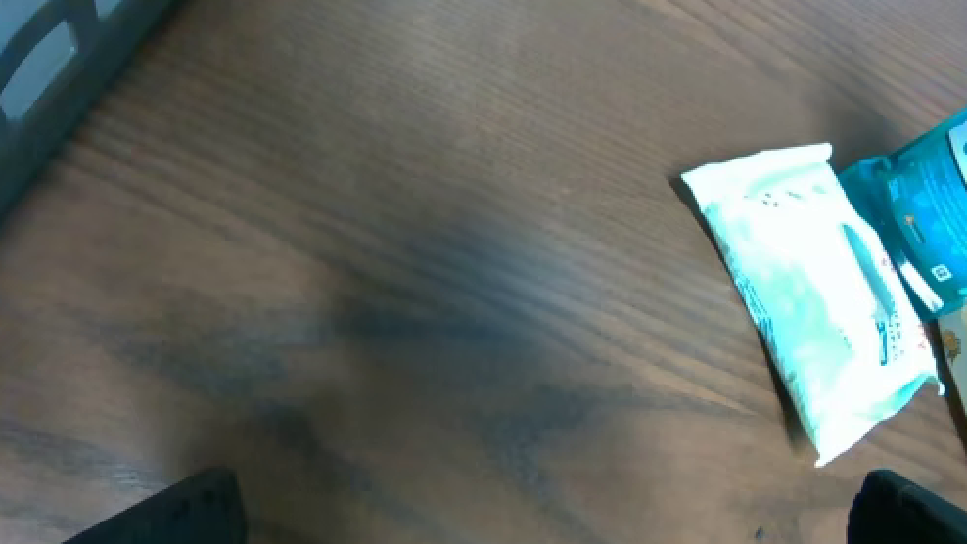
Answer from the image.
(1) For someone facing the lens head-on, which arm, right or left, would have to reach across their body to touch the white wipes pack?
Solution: right
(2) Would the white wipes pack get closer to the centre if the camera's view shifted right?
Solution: yes
